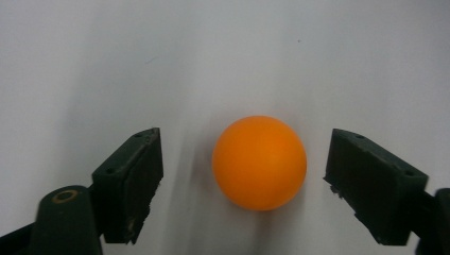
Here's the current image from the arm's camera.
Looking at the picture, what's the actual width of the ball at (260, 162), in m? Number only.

0.038

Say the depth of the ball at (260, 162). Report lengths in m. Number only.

0.085

